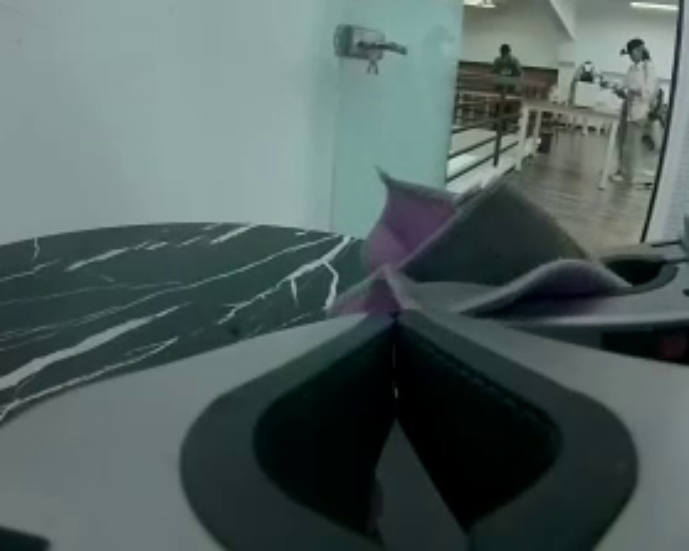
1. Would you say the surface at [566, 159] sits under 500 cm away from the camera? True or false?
True
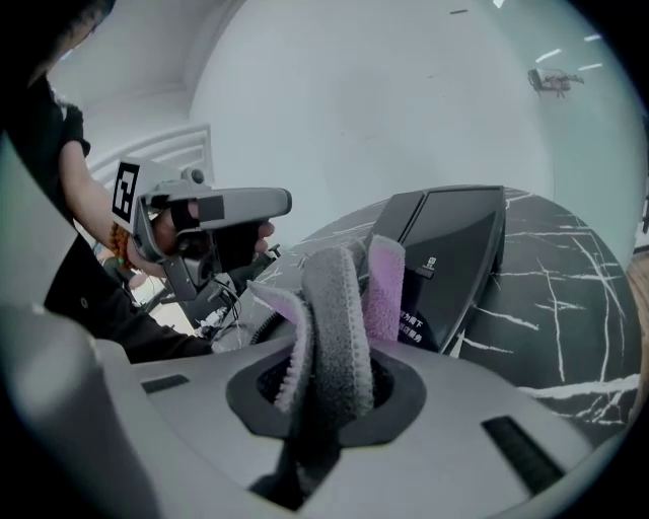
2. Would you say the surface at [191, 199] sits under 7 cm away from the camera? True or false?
False
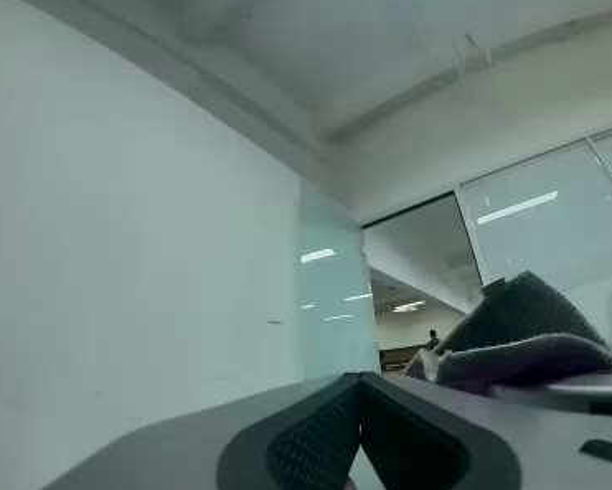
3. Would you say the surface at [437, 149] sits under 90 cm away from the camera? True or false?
False
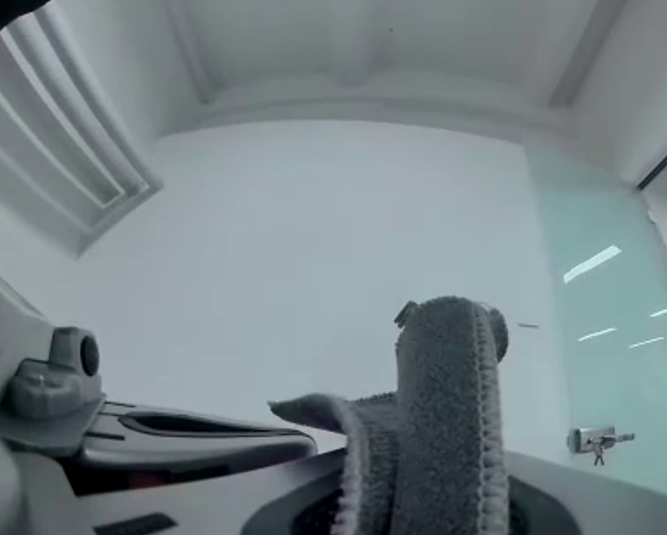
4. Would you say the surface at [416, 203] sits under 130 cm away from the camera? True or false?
True
